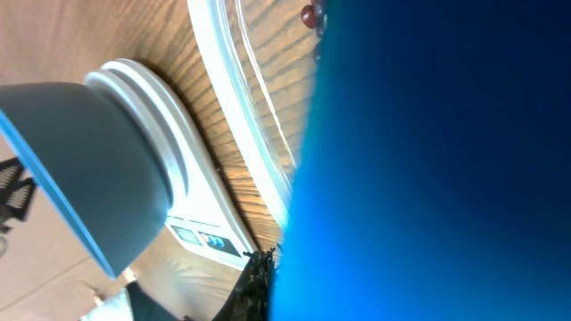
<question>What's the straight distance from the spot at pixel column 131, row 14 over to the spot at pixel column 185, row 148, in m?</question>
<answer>0.12 metres</answer>
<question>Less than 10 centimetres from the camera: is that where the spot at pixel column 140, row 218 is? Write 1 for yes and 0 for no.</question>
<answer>0</answer>
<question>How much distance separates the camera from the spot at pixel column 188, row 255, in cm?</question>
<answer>43 centimetres</answer>
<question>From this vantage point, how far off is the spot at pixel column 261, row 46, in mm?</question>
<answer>158 millimetres</answer>
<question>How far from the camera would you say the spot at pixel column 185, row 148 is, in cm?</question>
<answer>22 centimetres</answer>
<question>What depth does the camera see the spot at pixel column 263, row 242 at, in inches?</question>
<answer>10 inches</answer>
